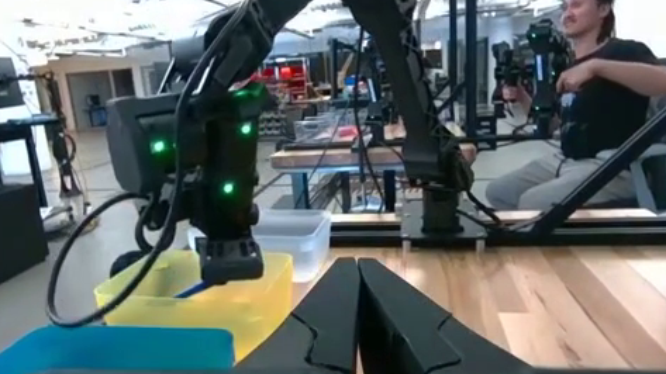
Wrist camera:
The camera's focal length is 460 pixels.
Which has the larger distance to the camera, the spot at pixel <394, 239> or the spot at pixel <165, 11>? The spot at pixel <165, 11>
How far back from the lens is the spot at pixel <314, 279>? 61.3 cm
Camera distance of the spot at pixel <655, 131>? 62.1 cm
